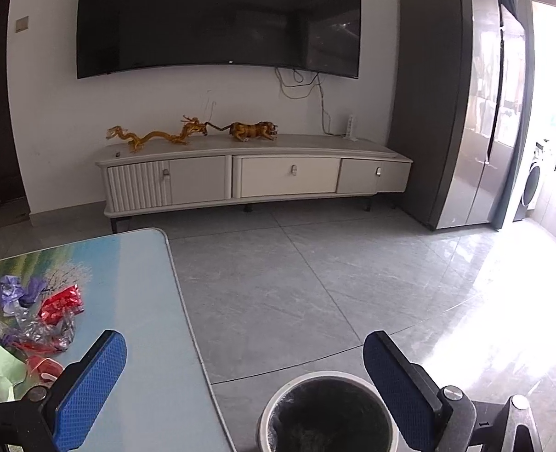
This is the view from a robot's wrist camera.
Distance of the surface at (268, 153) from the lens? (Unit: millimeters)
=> 1354
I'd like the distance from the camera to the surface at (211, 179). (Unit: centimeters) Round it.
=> 131
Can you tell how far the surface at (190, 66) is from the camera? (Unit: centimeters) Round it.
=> 125
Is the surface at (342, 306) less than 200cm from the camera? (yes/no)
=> Yes
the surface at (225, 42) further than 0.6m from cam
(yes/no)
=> Yes
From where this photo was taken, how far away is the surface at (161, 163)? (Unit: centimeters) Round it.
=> 117
